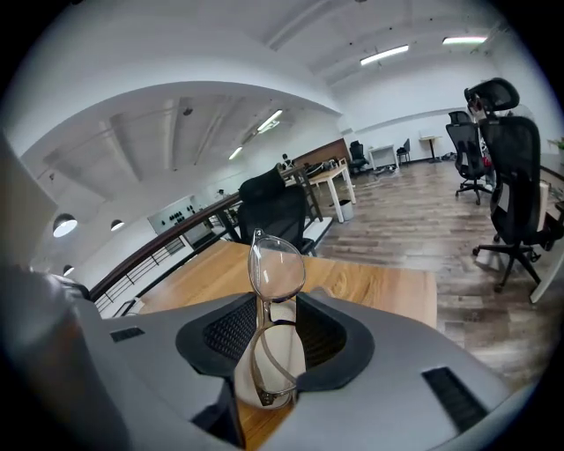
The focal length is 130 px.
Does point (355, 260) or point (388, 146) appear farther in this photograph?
point (388, 146)

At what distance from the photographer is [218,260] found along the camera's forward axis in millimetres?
583

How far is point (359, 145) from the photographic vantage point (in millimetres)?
3434

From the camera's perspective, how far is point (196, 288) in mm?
422

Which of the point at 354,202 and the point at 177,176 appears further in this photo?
the point at 177,176

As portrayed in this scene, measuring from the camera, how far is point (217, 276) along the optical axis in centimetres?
45.6

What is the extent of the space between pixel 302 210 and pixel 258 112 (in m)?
4.655

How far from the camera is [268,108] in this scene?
11.318ft

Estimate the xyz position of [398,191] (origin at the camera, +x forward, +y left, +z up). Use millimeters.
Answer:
(1882, -2097, 608)

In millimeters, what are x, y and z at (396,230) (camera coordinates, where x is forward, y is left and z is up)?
(1216, -1283, -52)

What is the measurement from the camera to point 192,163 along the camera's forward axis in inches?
189.84

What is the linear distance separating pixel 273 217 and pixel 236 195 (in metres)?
0.540

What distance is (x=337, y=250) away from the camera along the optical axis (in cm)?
140.0

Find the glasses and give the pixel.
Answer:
(277, 269)

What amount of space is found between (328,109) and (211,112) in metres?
3.012

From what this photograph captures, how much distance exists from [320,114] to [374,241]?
15.053ft

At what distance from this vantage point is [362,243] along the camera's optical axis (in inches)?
51.98

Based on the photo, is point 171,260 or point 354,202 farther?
point 171,260
